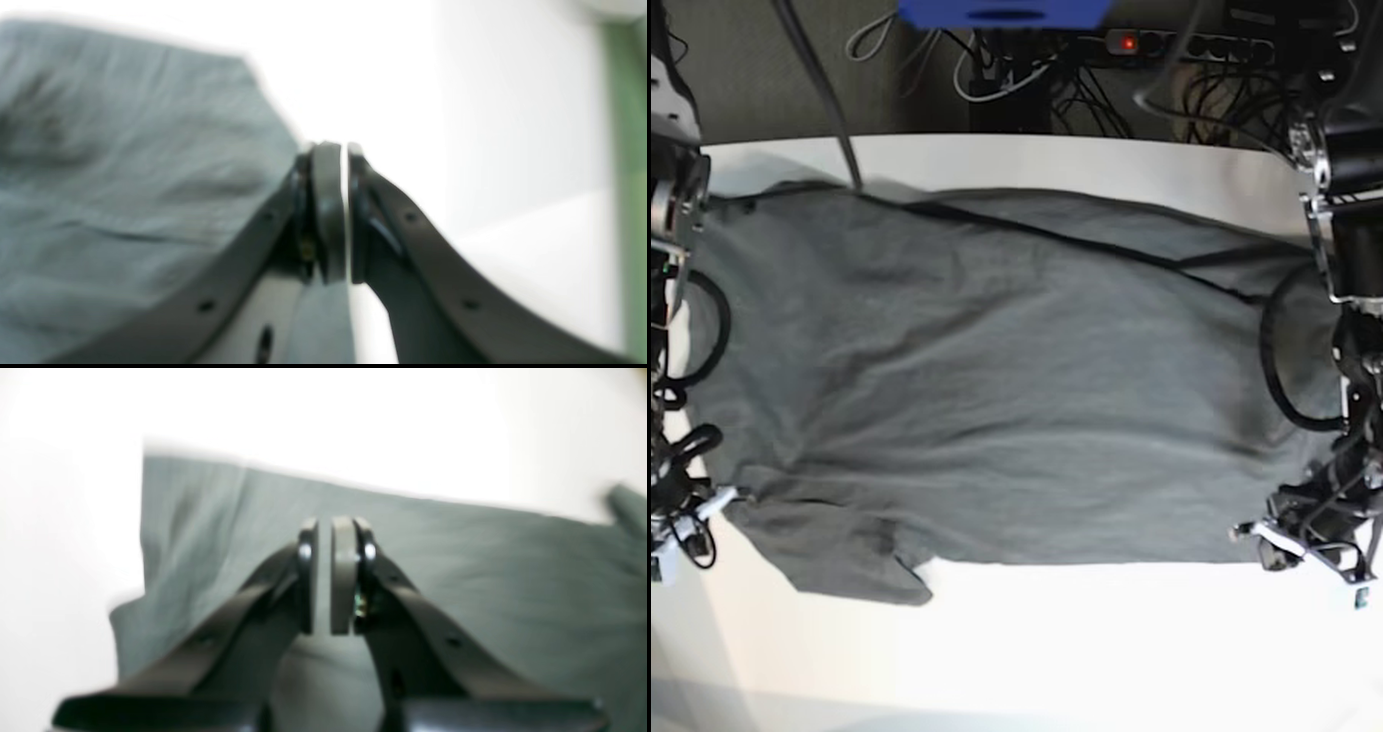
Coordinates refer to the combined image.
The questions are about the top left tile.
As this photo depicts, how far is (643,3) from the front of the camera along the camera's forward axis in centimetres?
23.4

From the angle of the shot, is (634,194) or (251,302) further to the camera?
(634,194)

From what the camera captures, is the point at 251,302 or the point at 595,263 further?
the point at 595,263

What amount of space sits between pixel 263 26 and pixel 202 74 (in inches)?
2.31

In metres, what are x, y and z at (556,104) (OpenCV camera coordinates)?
(0.155, -0.052, 0.215)

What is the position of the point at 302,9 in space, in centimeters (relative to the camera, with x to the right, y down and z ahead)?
(-1.5, -12.2, 24.2)

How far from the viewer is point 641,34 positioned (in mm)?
234

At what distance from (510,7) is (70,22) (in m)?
0.308

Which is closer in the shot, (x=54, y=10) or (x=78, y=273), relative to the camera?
(x=78, y=273)

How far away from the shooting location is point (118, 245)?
17.2 cm

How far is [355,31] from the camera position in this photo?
234mm

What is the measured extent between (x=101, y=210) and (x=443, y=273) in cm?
17.8

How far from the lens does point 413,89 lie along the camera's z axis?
0.218 metres

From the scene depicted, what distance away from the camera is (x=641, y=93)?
8.60 inches

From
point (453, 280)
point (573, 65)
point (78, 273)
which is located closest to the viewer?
point (453, 280)

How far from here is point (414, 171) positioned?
0.643ft

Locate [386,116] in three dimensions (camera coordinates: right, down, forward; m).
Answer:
(0.040, -0.041, 0.209)

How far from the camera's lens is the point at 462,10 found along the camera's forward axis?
0.798ft

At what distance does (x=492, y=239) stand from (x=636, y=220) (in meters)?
0.093

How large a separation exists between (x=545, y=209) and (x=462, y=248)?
2.28 inches

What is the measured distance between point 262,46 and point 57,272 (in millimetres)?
172

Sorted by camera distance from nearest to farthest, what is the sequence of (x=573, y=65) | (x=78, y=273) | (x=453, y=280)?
1. (x=453, y=280)
2. (x=78, y=273)
3. (x=573, y=65)

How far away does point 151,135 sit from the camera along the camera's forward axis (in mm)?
192
